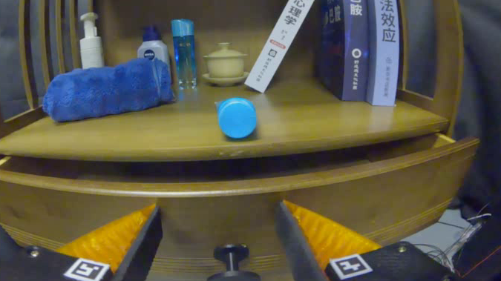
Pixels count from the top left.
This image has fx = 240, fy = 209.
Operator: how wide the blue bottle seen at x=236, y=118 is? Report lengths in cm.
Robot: 3 cm
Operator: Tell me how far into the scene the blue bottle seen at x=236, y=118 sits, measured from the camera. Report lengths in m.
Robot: 0.19 m
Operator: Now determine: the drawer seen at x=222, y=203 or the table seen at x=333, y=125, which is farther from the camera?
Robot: The table
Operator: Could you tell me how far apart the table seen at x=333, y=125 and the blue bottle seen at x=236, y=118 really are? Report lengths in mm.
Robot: 99 mm
